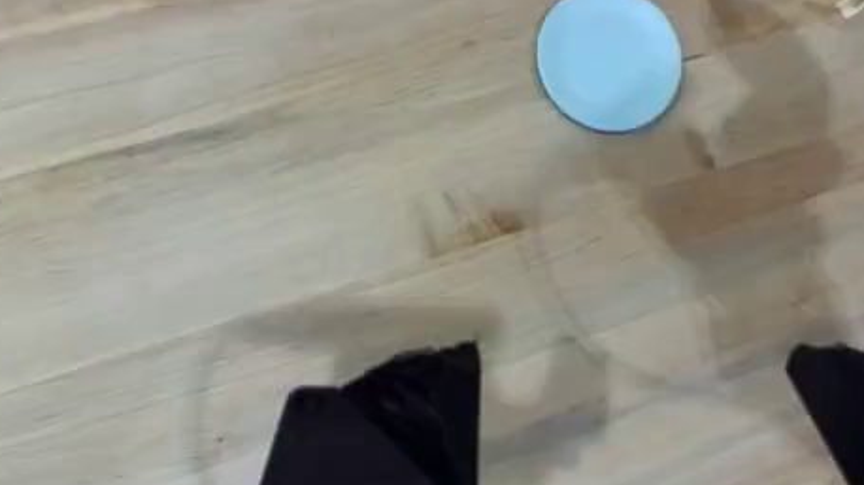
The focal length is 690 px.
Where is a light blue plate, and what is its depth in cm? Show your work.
Pixel: (612, 57)
Endpoints: (536, 59), (683, 59)
Size in the image = 683 - 536 = 147 px
Actual size: about 11.7 cm
Depth = focal length * actual size / size in the image = 690 * 11.7 / 147 = 54.9 cm
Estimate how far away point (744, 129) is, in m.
0.548
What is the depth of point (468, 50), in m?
0.519
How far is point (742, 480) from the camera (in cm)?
52.6
